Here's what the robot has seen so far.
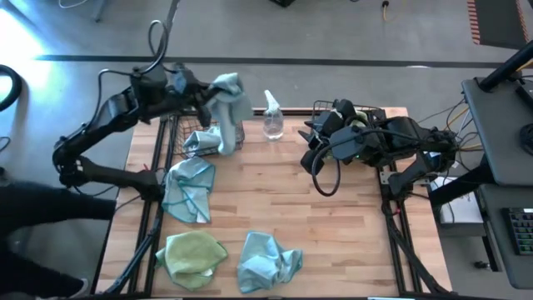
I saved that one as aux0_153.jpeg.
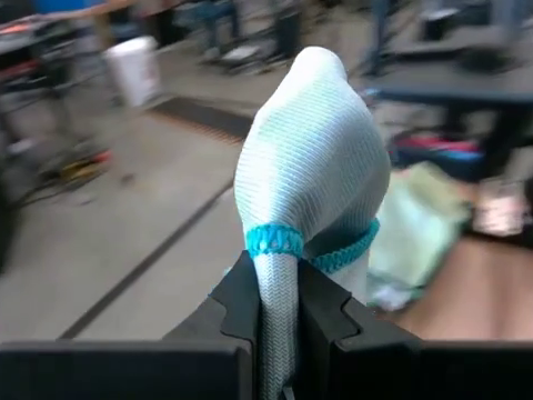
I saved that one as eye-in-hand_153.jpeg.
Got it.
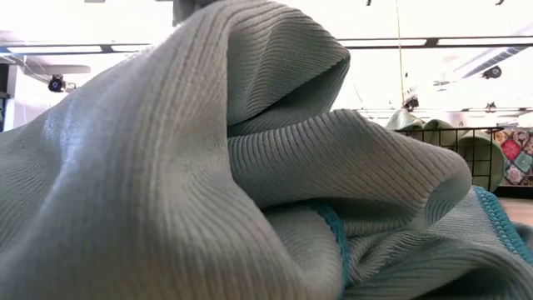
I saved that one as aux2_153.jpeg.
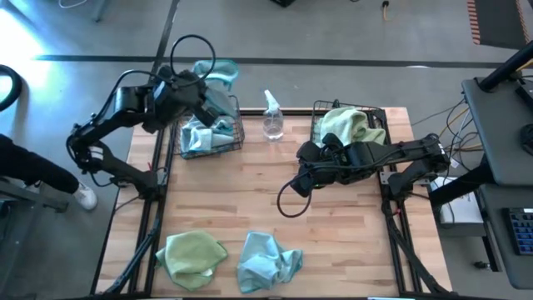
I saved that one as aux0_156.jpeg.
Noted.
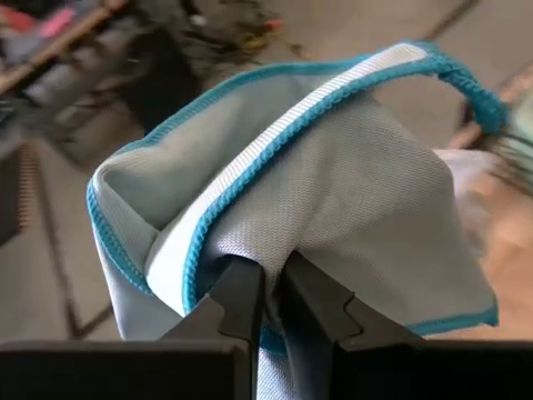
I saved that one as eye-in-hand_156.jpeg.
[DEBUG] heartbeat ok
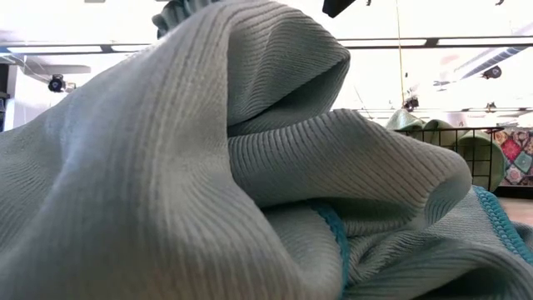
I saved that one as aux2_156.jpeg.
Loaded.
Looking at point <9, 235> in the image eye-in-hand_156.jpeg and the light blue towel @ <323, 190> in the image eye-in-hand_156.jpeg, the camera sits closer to the light blue towel @ <323, 190> in the image eye-in-hand_156.jpeg.
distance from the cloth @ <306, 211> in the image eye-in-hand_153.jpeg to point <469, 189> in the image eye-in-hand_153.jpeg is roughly 0.84m
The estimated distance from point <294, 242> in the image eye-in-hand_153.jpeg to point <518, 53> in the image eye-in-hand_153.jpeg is 1.29m.
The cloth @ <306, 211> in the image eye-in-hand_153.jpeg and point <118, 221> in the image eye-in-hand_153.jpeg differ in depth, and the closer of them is the cloth @ <306, 211> in the image eye-in-hand_153.jpeg.
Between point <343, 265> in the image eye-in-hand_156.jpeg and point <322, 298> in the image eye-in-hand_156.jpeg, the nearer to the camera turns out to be point <322, 298> in the image eye-in-hand_156.jpeg.
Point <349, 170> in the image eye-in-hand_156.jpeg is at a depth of 0.11m.
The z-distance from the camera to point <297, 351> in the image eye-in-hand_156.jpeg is 0.08m.
